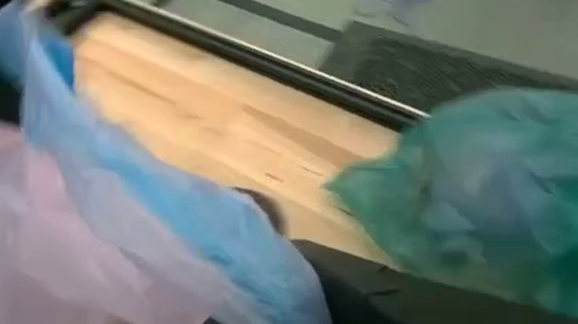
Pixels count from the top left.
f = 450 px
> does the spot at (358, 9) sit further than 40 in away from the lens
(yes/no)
Yes
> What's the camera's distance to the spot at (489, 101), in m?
About 0.426 m
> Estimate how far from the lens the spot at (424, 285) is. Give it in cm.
About 6.9 cm
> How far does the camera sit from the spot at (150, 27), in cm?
About 66.8 cm
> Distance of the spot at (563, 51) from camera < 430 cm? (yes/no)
Yes
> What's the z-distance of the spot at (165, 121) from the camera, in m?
About 0.558 m
